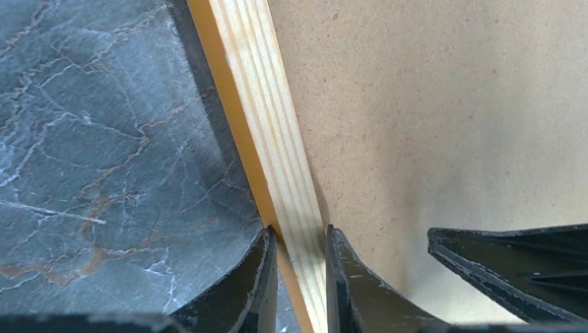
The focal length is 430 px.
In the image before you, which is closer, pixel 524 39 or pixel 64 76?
pixel 64 76

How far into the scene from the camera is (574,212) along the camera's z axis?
270 millimetres

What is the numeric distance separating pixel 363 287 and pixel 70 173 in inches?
3.27

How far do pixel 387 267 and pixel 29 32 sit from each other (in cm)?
15.2

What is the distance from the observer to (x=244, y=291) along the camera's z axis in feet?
0.294

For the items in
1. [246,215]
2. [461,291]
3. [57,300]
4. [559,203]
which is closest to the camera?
[57,300]

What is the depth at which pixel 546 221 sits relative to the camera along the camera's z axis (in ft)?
0.827

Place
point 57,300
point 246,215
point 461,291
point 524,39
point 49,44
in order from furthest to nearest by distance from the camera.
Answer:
point 461,291, point 524,39, point 246,215, point 57,300, point 49,44

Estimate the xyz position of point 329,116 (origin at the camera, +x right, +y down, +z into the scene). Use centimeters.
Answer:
(1.2, -1.6, 14.0)

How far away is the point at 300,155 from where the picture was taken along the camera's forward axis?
131 mm

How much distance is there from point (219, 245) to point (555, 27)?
171mm

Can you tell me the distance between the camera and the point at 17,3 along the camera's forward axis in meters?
0.099

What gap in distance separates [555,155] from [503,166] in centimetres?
4.7

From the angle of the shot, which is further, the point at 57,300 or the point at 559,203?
the point at 559,203

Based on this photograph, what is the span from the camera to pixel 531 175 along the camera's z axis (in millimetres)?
222

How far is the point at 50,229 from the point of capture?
0.119 m

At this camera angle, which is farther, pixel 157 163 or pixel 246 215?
pixel 246 215

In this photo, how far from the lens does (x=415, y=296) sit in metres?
0.205

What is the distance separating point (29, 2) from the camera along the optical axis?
0.327 feet

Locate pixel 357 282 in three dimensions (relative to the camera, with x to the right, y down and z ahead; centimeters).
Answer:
(1.4, 2.6, 9.4)

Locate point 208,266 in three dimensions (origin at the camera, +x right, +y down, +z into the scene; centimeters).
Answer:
(-3.0, 3.5, 14.9)

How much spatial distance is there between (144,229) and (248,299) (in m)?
0.060

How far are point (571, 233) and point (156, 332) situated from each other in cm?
17.0
